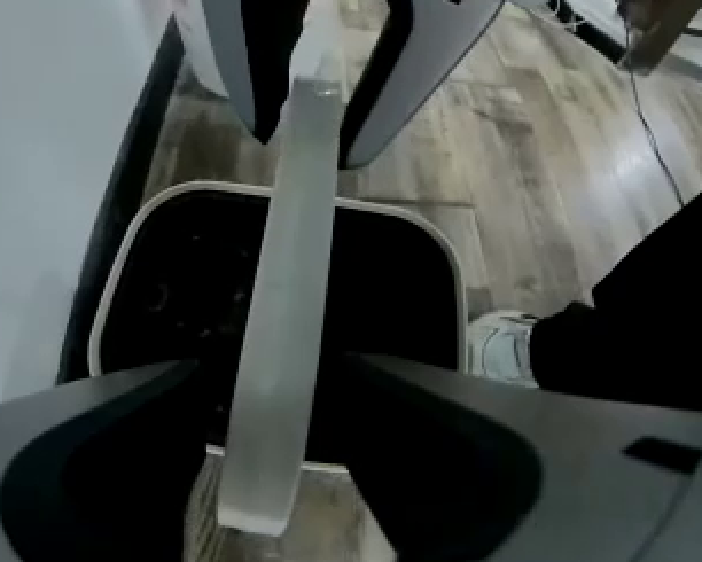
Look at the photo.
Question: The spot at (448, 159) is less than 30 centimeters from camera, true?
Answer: No.

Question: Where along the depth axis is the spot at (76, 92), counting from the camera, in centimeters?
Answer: About 26.2 centimeters.

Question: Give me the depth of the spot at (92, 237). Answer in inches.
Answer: About 14.2 inches.

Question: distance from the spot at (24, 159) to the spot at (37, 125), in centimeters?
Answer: About 3.9 centimeters.

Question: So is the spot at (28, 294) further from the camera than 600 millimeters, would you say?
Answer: No.

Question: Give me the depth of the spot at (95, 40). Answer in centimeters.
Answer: About 26.7 centimeters.

